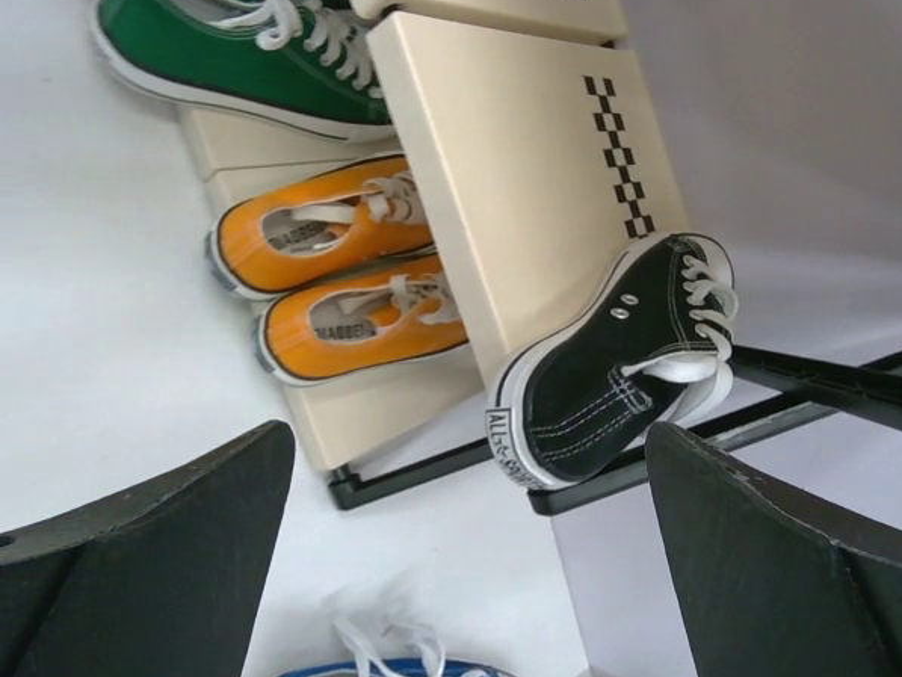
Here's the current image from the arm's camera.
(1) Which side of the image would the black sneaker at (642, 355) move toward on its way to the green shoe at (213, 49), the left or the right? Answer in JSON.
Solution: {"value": "left"}
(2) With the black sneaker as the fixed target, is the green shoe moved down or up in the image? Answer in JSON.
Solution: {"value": "down"}
